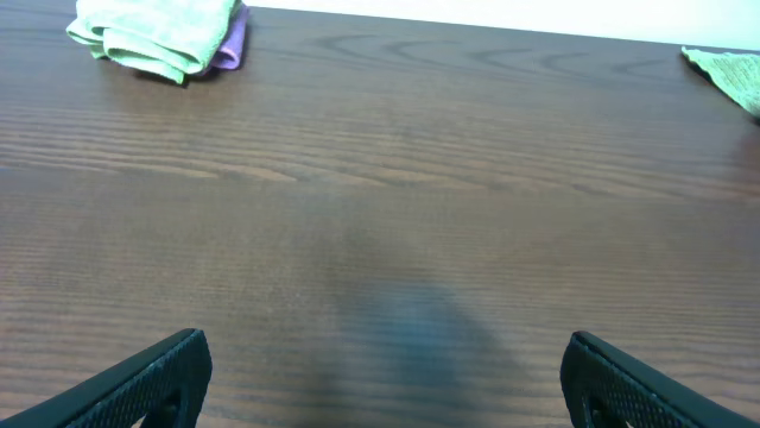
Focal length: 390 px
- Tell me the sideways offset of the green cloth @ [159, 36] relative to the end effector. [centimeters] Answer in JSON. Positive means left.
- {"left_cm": 20.8}
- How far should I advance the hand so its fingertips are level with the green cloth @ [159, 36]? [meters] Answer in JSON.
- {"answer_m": 0.321}
